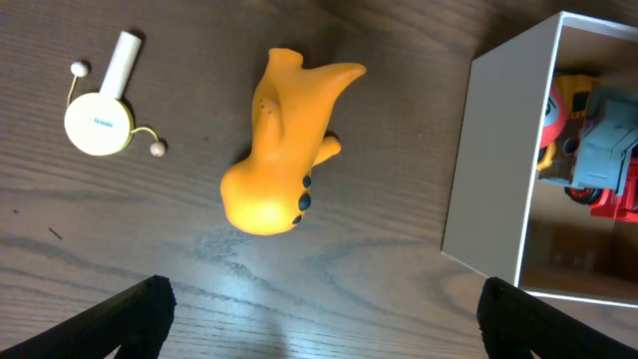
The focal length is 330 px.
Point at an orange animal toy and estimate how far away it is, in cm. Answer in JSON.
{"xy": [279, 150], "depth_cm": 22.2}
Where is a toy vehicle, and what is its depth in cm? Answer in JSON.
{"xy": [589, 130], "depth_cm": 24.7}
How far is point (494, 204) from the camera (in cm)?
24.2
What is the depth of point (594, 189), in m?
0.266
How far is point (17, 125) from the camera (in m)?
0.261
